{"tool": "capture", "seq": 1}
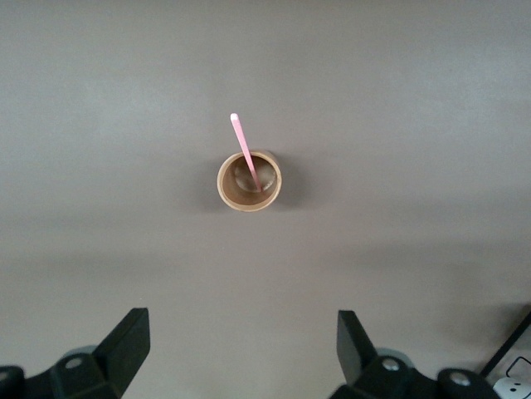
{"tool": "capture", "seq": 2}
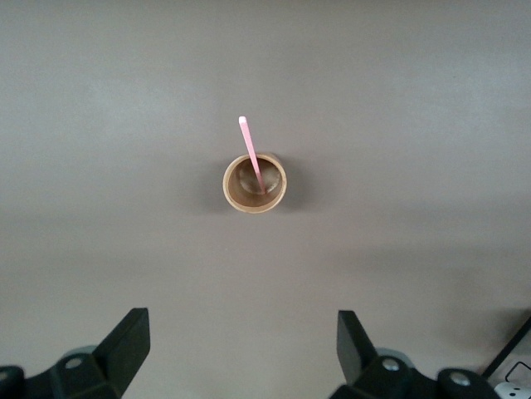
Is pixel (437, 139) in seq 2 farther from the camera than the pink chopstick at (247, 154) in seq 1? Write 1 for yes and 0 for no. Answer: 1
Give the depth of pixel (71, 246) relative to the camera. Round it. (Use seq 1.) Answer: 23 in.
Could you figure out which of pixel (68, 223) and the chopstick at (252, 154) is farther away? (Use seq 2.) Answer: Pixel (68, 223).
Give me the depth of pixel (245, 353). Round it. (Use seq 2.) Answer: 24 in.
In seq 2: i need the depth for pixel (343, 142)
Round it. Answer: 21 in.
